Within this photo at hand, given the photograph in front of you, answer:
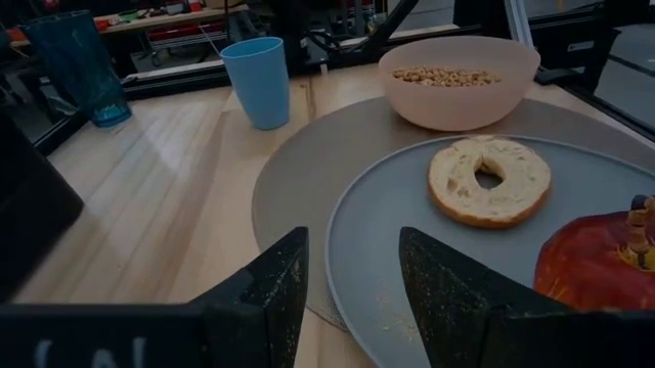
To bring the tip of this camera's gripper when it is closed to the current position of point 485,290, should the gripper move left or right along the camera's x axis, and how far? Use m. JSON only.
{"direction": "right", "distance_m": 0.021}

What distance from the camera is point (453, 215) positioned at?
10.16 inches

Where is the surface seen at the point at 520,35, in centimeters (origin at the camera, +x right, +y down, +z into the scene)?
(30.0, -24.0, 51.7)

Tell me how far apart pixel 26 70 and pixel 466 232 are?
128.08 inches

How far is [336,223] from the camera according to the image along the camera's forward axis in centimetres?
26.8

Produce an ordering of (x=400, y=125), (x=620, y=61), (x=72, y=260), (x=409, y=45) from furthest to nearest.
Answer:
(x=620, y=61) → (x=409, y=45) → (x=400, y=125) → (x=72, y=260)

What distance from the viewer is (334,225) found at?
26.6 cm

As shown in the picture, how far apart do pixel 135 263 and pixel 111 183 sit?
6.36 inches

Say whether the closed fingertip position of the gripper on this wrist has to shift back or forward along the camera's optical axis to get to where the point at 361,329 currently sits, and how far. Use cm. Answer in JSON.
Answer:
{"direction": "forward", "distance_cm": 8.7}

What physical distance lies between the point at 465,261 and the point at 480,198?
7.95 inches

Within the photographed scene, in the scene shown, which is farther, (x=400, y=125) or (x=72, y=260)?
(x=400, y=125)

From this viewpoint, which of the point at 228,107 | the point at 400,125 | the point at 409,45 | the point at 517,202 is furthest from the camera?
the point at 228,107

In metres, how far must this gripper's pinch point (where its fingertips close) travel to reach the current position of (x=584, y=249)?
0.104

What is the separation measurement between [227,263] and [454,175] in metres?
0.203

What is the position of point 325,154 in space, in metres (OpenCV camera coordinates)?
(-0.004, -0.037, 0.378)

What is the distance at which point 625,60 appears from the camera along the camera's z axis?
2.426 meters

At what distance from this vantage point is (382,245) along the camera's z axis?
0.252 metres

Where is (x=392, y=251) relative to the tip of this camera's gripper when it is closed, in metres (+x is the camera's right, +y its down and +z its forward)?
(0.037, 0.029, 0.137)

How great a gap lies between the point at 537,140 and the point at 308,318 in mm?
265

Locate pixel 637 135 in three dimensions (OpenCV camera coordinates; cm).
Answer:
(30.9, -5.2, 33.0)

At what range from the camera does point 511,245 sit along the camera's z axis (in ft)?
0.781

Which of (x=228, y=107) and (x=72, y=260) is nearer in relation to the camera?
(x=72, y=260)

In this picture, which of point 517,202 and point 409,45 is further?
point 409,45

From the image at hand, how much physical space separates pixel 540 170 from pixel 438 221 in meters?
0.098

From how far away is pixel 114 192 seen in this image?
37.5 cm

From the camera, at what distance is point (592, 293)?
12.9 centimetres

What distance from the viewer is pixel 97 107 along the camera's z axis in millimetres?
517
